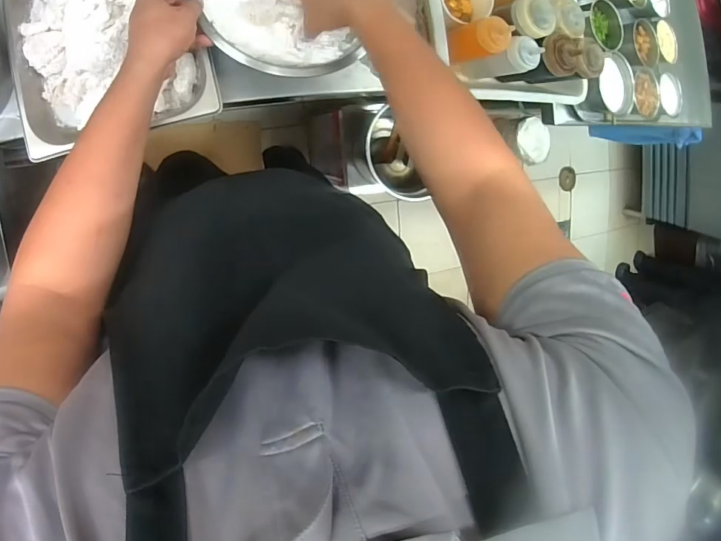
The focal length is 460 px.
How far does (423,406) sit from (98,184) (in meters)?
0.332

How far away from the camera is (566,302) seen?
0.906ft

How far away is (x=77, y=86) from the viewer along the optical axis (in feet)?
1.558

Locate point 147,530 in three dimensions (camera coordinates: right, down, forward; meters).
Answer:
(-0.085, 0.117, 0.160)

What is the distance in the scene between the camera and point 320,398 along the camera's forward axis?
0.760 feet

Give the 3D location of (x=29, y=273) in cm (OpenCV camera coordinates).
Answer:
(-27.7, 0.7, 31.2)

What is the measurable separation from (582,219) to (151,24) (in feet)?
6.785

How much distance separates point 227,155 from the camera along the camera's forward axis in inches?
51.22

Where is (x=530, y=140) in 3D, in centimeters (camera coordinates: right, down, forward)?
(62.4, -43.9, 149.9)

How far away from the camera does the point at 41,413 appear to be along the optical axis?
8.41 inches

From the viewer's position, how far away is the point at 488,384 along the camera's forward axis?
0.222m

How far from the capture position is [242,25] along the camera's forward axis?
20.60 inches

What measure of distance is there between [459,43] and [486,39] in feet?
0.169

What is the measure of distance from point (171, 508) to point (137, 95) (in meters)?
0.361

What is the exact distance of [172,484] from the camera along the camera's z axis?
0.582ft

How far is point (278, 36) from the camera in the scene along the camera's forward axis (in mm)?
543
